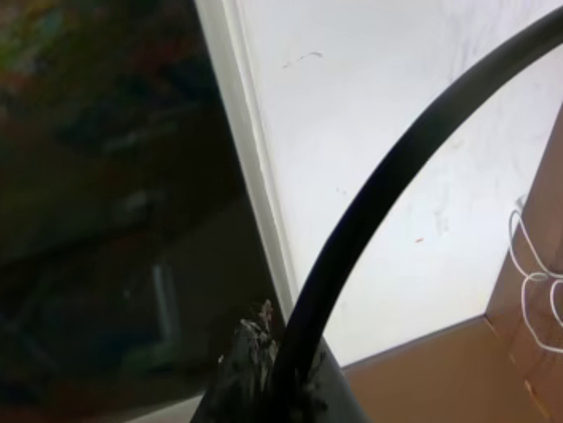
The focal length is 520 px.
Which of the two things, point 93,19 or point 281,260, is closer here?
point 281,260

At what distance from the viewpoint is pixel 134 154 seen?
140.8cm

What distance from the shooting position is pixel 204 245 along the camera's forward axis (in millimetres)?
1203

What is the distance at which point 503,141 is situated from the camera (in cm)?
62.0

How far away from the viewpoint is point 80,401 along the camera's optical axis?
101.8cm

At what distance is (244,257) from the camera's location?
1167 mm

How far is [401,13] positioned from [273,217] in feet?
0.874

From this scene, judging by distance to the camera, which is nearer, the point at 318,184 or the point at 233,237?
the point at 318,184

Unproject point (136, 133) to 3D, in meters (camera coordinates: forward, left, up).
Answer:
(1.458, 0.414, 0.223)

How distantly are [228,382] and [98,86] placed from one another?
5.553 ft

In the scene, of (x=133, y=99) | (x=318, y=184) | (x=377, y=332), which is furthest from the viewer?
(x=133, y=99)

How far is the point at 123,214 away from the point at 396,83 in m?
0.945

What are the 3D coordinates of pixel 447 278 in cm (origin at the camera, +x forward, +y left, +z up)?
(84.9, -26.8, -10.8)

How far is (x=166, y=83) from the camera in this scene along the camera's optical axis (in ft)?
5.187

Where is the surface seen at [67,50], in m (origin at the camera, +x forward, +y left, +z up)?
(1.731, 0.733, 0.553)

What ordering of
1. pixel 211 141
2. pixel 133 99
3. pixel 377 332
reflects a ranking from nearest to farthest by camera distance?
pixel 377 332 < pixel 211 141 < pixel 133 99

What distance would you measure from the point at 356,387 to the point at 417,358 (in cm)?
12.6

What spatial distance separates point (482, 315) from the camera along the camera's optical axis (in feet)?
3.309

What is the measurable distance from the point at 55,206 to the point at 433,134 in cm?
138.2

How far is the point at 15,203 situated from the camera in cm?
134.3

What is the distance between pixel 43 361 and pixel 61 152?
24.41 inches

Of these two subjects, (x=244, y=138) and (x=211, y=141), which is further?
(x=211, y=141)

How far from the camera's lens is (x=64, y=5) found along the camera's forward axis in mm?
1764
